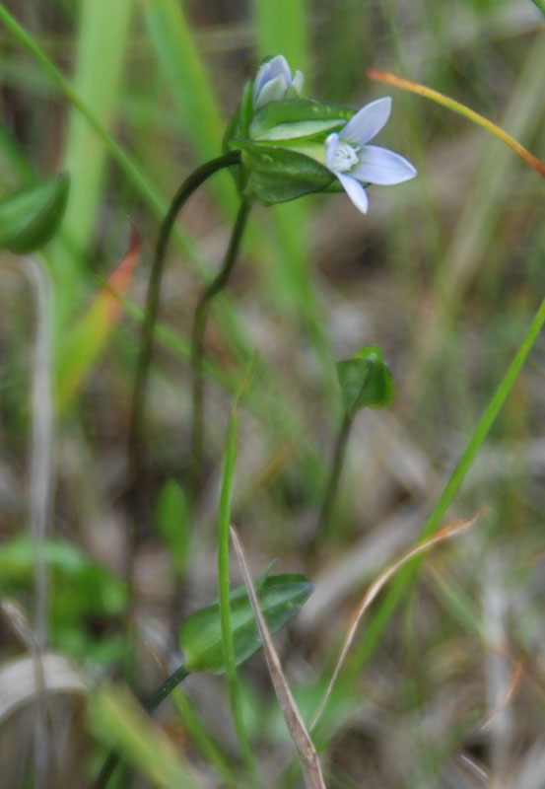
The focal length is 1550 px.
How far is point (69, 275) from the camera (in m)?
0.256
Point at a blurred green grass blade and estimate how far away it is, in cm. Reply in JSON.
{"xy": [224, 576], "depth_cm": 16.9}
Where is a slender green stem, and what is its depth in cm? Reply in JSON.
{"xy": [152, 322], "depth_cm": 20.0}
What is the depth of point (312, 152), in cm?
17.3
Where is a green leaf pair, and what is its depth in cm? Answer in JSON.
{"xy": [241, 622], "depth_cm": 17.8}
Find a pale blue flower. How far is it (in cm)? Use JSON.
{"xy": [365, 155], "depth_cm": 18.1}
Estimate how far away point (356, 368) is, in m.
0.181
